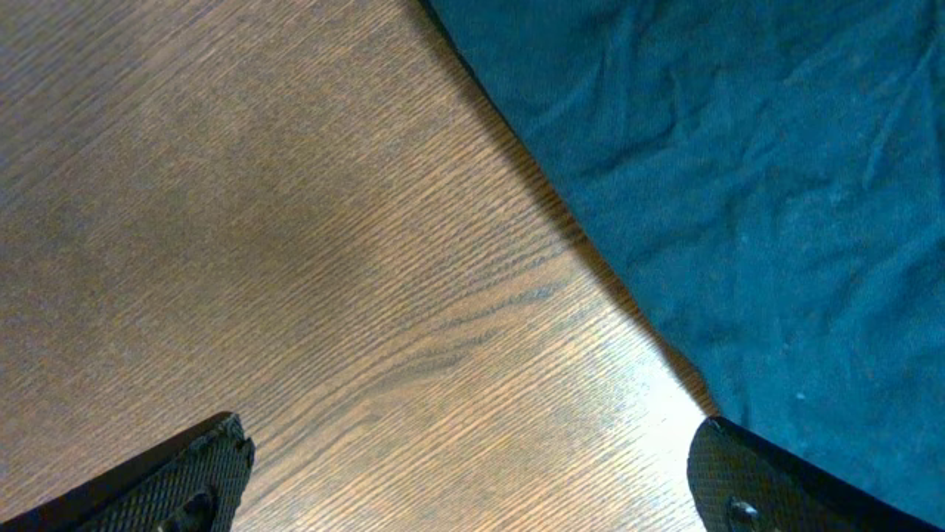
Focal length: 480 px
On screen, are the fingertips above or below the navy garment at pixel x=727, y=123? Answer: below
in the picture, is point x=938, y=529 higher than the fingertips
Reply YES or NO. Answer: NO
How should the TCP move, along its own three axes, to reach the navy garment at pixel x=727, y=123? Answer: right: 10.0 cm; up: 4.4 cm; forward: 12.0 cm
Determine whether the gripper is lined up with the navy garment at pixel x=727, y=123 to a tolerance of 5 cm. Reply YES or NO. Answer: NO
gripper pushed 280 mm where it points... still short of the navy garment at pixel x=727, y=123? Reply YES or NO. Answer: NO
